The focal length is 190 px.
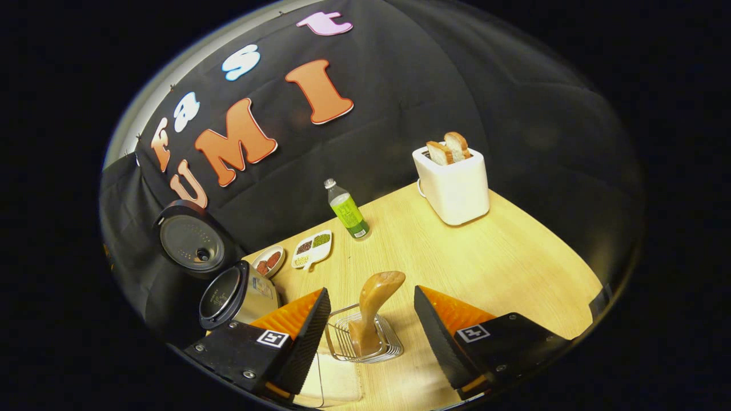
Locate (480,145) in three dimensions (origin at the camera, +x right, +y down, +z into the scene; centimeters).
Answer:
(49.0, -31.5, 63.0)

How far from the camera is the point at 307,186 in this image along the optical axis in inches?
27.65

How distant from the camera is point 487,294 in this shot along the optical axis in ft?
0.725

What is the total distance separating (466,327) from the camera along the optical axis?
0.230 ft

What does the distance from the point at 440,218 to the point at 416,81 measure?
560 millimetres

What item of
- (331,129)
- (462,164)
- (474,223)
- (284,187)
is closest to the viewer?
(462,164)

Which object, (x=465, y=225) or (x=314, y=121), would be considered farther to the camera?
(x=314, y=121)

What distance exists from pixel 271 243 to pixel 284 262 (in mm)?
307

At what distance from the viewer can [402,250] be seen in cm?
42.6

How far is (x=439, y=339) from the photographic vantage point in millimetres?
72

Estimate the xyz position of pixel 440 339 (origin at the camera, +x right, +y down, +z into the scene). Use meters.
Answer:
(0.042, 0.084, 0.072)

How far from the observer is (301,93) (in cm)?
49.6

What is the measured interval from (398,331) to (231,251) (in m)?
0.460

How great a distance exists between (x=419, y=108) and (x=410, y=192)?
36.7cm

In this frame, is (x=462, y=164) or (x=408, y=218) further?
(x=408, y=218)

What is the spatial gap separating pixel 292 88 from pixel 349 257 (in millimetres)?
688

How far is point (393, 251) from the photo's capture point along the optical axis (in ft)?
1.439

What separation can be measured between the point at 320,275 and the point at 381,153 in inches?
20.58

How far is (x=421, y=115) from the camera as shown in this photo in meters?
0.570

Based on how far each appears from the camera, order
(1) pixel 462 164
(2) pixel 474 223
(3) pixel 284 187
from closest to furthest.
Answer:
1. (1) pixel 462 164
2. (2) pixel 474 223
3. (3) pixel 284 187

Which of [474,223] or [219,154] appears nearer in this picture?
[474,223]

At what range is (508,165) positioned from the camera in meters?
0.555

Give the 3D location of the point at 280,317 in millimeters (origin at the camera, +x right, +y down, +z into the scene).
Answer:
(-57, 80, 90)
